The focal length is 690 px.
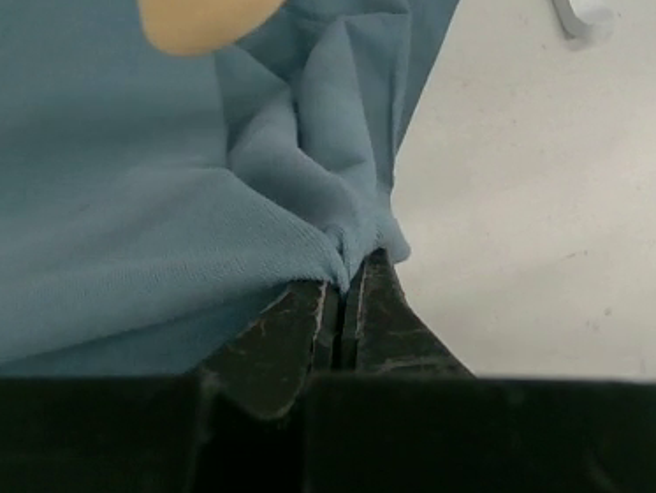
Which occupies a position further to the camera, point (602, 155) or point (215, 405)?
point (602, 155)

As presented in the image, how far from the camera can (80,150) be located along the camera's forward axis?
13.15 inches

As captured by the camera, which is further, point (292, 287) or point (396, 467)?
point (292, 287)

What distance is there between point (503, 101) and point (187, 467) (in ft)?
1.587

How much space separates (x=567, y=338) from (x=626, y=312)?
0.194 ft

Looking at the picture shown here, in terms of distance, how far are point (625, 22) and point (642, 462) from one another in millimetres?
577

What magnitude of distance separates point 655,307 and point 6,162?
0.461 metres

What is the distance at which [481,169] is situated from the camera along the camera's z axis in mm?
484

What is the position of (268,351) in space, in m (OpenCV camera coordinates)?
(-0.007, 0.013, 0.090)

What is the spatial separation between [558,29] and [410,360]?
19.23 inches

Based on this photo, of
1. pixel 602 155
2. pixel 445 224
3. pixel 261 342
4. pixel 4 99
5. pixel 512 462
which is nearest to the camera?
pixel 512 462

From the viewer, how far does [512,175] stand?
1.615 feet

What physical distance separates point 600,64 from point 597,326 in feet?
0.667

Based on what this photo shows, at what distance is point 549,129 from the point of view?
1.650ft

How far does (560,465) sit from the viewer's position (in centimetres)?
3.2

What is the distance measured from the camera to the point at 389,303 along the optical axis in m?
0.107

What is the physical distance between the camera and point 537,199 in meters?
0.498

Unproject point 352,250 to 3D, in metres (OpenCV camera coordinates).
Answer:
(0.005, 0.001, 0.135)

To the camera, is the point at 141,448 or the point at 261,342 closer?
the point at 141,448

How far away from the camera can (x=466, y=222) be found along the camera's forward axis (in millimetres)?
480

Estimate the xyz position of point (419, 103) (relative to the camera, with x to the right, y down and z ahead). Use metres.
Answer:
(0.063, -0.099, 0.469)

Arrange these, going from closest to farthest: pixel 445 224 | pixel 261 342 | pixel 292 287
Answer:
pixel 261 342, pixel 292 287, pixel 445 224

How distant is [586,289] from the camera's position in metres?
0.510
